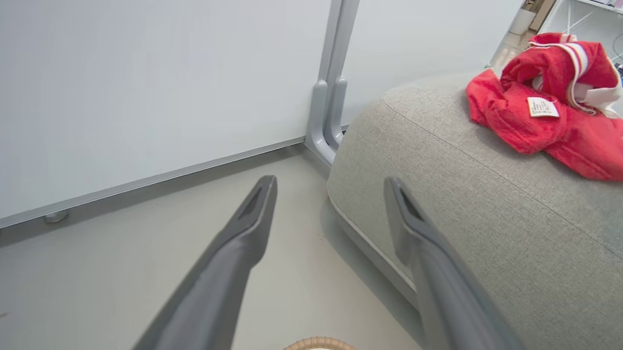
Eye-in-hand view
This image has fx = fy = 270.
Operator: Estimate the real-world distance between the point at <186, 62> and the point at <148, 110>. (Unit: cm) Round it.
Robot: 11
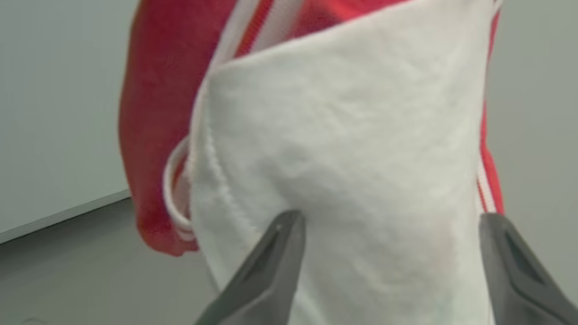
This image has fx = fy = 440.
Operator: Estimate the real-world distance between the point at <142, 308> and the point at <538, 283>. (Unit: cm) Round it.
Robot: 76
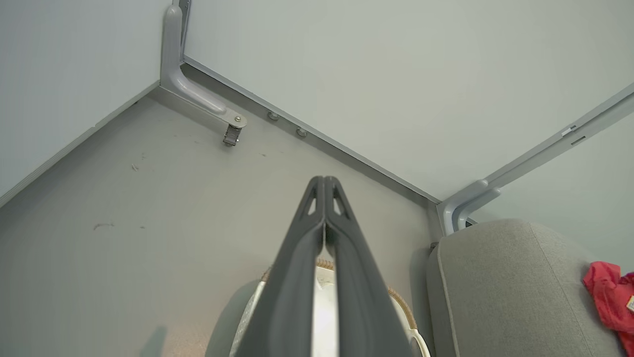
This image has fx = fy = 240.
Operator: Estimate the real-world distance between the point at <166, 109> and the point at <465, 190>. (Unit: cm) Round it.
Robot: 95
